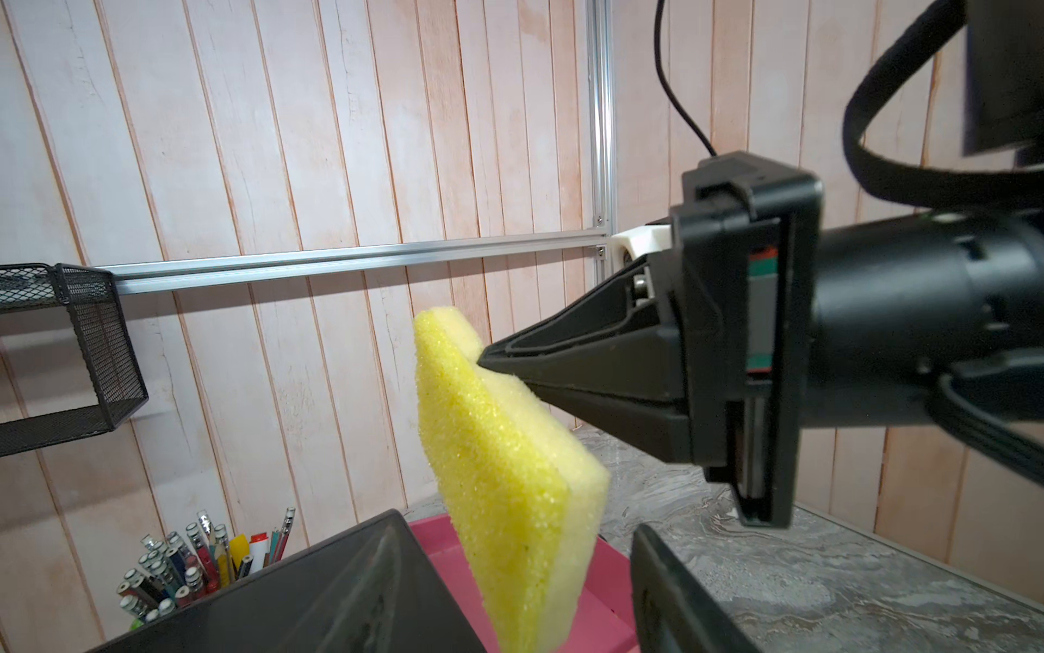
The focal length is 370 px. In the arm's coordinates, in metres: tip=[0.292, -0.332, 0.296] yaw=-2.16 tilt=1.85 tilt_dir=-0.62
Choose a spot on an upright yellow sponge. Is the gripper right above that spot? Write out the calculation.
Upright yellow sponge: at (509, 480)
Going straight down, the gripper lands at: (513, 541)
Offset right in the picture ≈ 0.000 m
Offset up in the picture ≈ 0.009 m
Picture right, in the arm's axes = (cos(yaw), sin(yaw)) = (cos(-2.16), sin(-2.16)) = (-0.556, -0.831)
Picture up, in the arm's axes = (-sin(yaw), cos(yaw)) = (0.831, -0.556)
Move = offset right × picture right + offset up × picture up = 0.000 × (-0.556, -0.831) + 0.009 × (0.831, -0.556) = (0.007, -0.005) m
Target = tip + move = (0.292, -0.332) + (0.007, -0.005) = (0.299, -0.337) m
Distance to move = √(0.007² + (-0.005)²) = 0.009 m
Lined up (within 0.02 m)? 0.009 < 0.02, so yes
